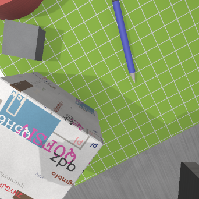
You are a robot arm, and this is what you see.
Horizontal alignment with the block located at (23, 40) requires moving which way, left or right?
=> Left
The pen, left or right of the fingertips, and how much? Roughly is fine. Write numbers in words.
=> Five centimetres to the right
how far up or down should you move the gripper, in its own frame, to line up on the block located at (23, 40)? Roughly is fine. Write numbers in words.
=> Eight centimetres up
